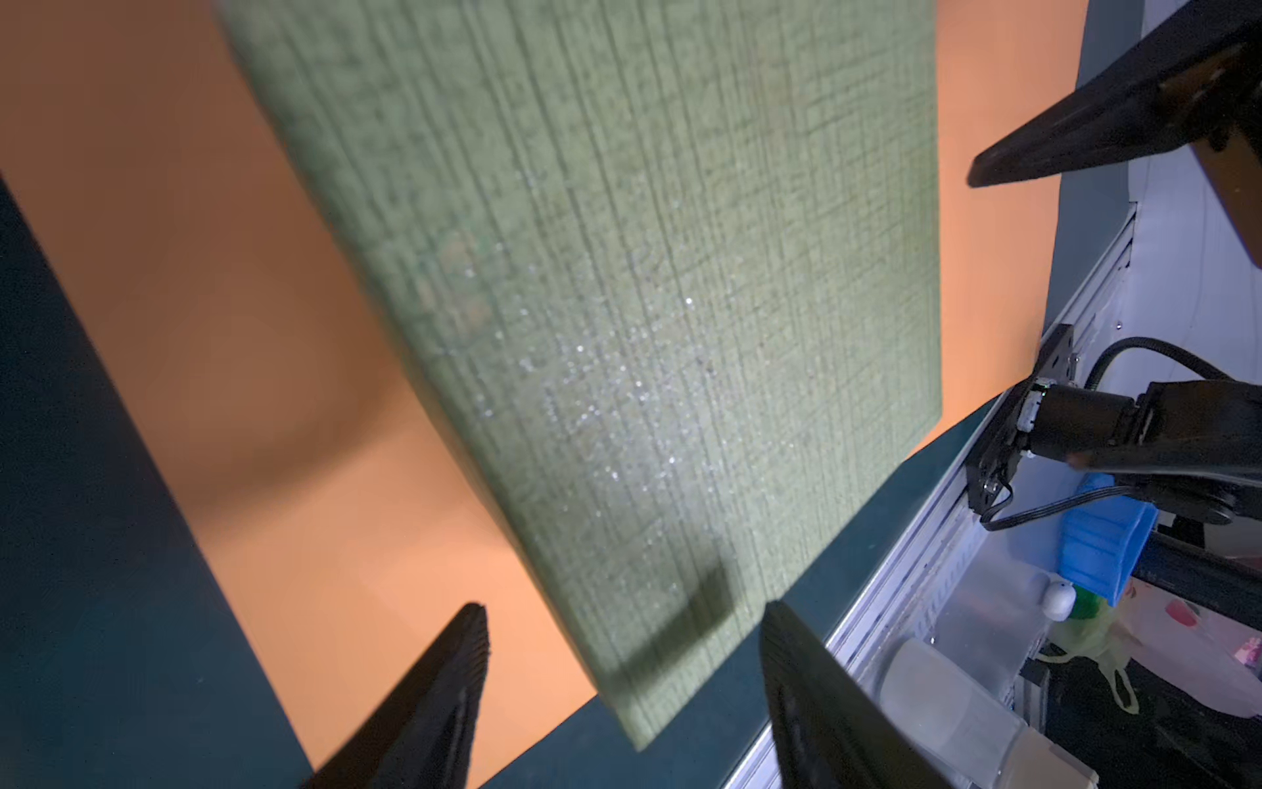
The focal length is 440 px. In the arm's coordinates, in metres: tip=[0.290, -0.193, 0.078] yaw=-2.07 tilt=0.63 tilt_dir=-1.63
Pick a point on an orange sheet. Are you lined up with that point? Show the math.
Orange sheet: at (348, 535)
Going straight down, the gripper lands at: (627, 635)
Error right in the image ≈ -0.049 m
Error up in the image ≈ 0.006 m
Image right, in the arm's axes = (cos(yaw), sin(yaw)) = (cos(-2.07), sin(-2.07)) = (-0.479, -0.878)
Image up, in the arm's axes = (-sin(yaw), cos(yaw)) = (0.878, -0.479)
Move = error right × image right + error up × image up = -0.049 × (-0.479, -0.878) + 0.006 × (0.878, -0.479) = (0.029, 0.040) m
Goal = tip + move = (0.290, -0.193) + (0.029, 0.040) = (0.319, -0.153) m
Distance to move = √(0.029² + 0.040²) = 0.049 m
Lined up (within 0.02 m)? 0.049 ≥ 0.02, so no
